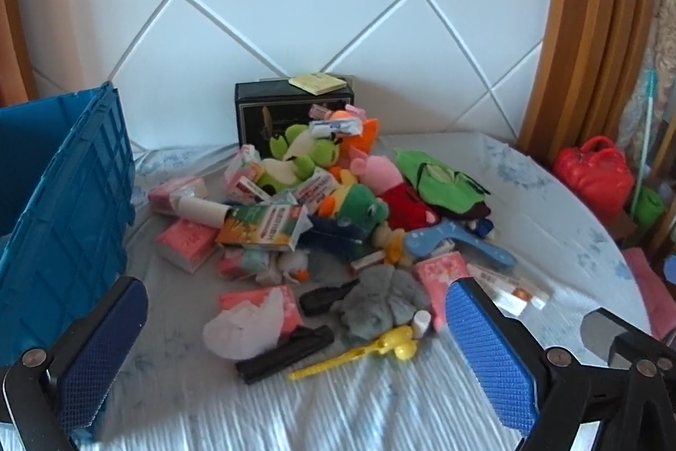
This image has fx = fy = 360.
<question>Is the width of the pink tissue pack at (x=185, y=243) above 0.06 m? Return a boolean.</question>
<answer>True</answer>
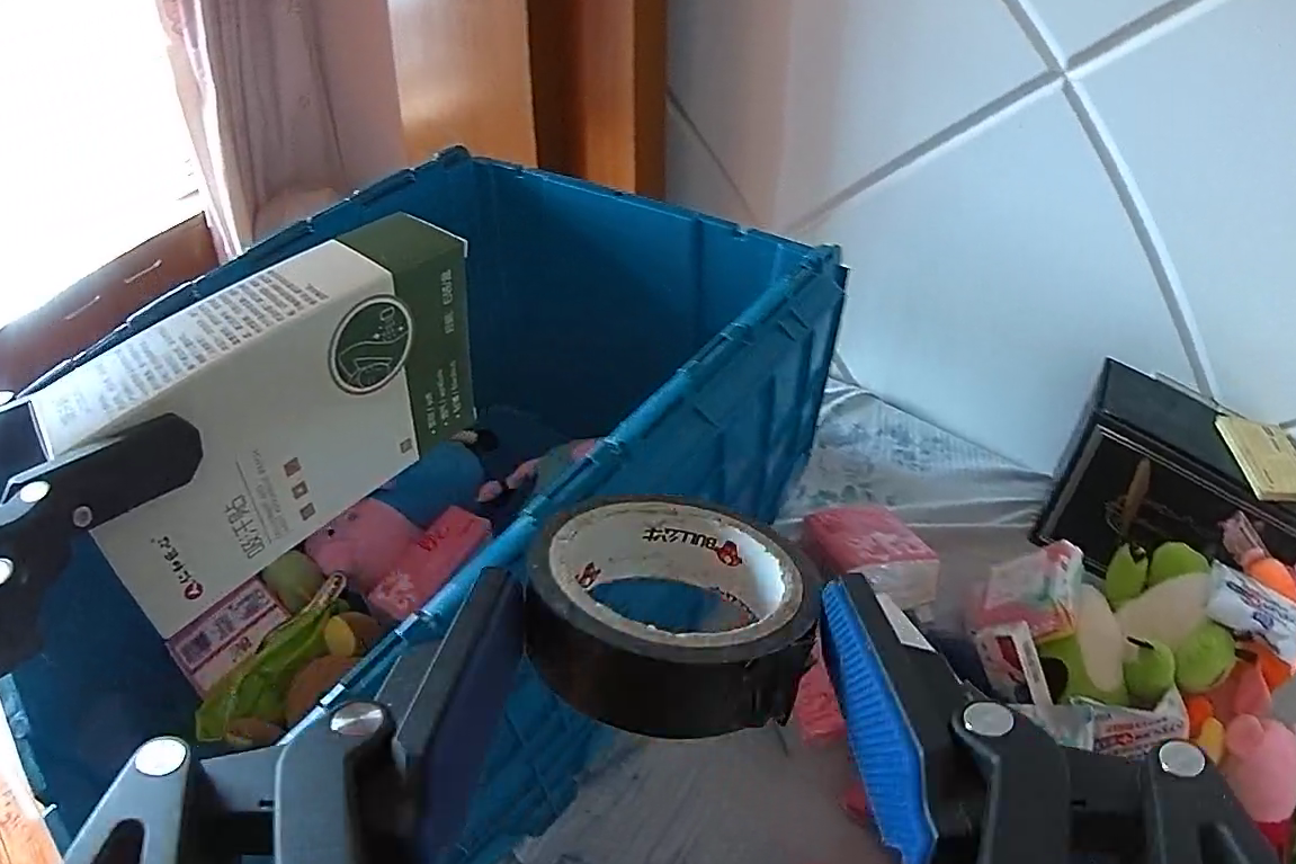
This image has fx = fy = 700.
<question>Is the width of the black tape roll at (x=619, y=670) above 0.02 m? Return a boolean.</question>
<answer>True</answer>
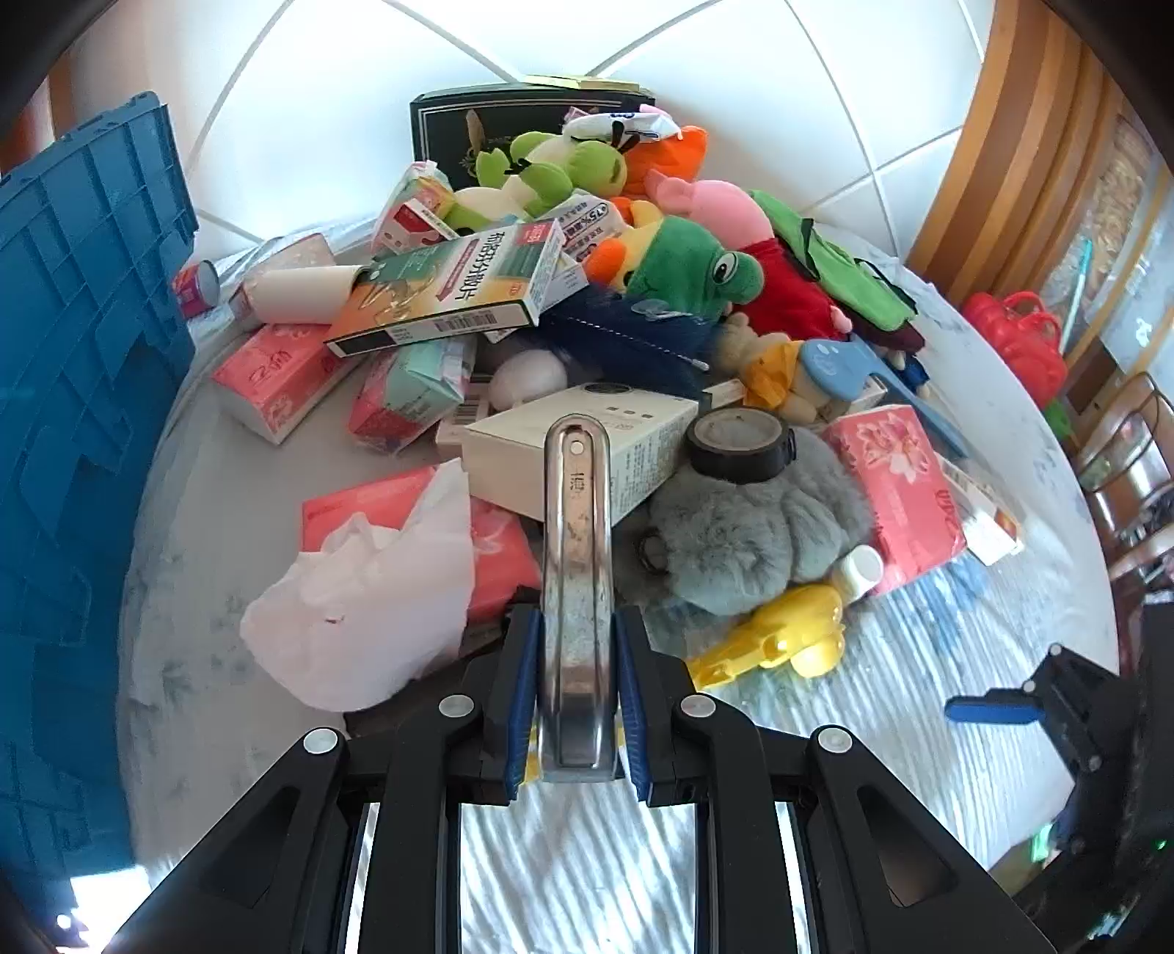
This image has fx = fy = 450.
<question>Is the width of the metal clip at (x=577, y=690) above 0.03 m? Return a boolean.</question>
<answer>False</answer>
